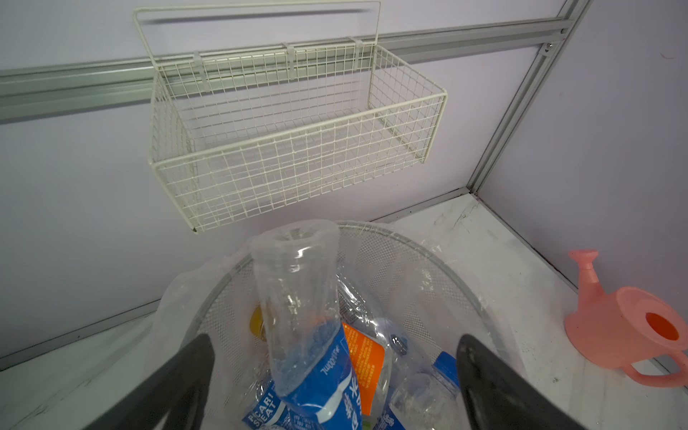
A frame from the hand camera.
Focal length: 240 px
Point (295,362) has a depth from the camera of 7.5 in.
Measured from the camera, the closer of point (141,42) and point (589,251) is point (141,42).
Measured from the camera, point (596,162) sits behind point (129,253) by 3.5 in.
